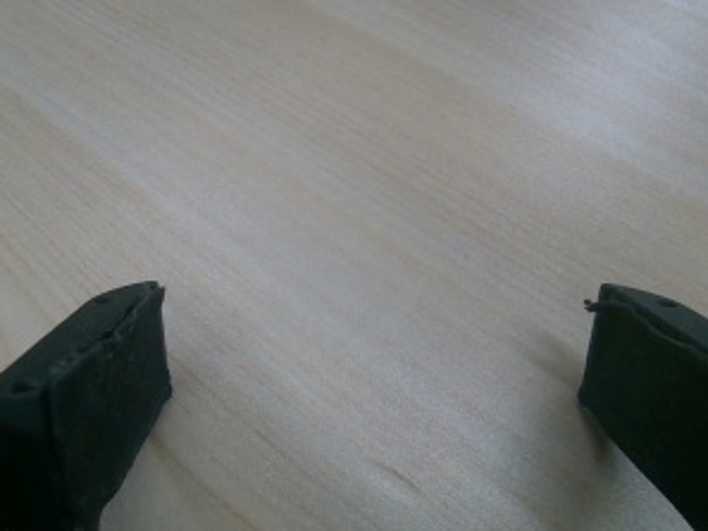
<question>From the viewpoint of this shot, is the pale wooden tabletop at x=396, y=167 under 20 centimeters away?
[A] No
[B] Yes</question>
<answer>[B]</answer>
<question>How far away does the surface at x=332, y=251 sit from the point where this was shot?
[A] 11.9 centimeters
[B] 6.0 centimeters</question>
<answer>[A]</answer>
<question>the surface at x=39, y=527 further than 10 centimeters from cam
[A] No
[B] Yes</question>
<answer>[A]</answer>
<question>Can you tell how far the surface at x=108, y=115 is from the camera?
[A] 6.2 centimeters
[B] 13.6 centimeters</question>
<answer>[B]</answer>
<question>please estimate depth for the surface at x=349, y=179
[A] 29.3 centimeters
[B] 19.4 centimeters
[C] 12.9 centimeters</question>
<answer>[C]</answer>
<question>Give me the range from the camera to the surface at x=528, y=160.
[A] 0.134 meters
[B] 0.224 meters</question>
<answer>[A]</answer>
